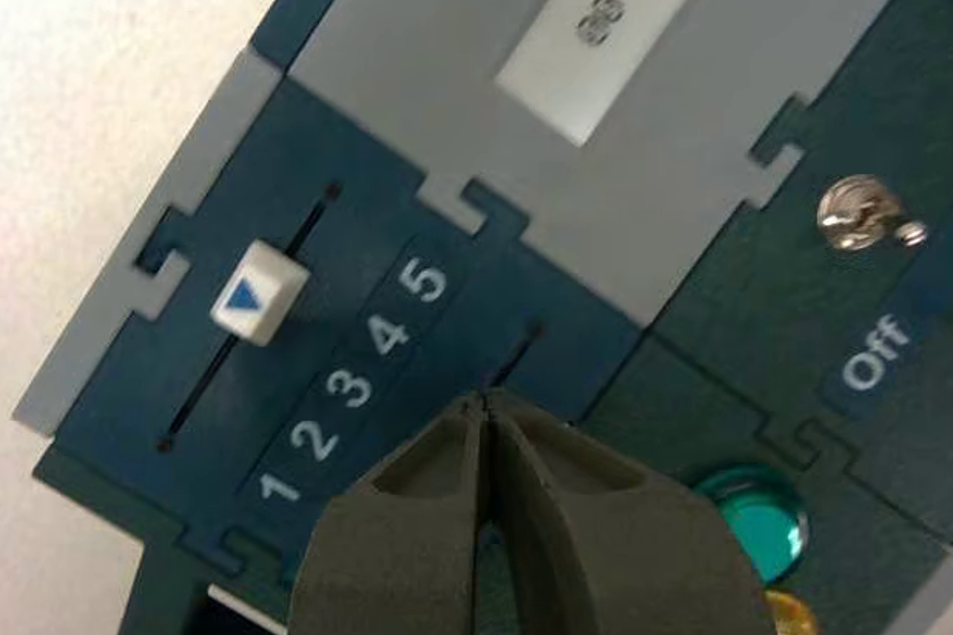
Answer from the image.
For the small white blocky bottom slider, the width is 14 millimetres.
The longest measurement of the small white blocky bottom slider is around 19 millimetres.
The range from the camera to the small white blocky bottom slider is 134 millimetres.
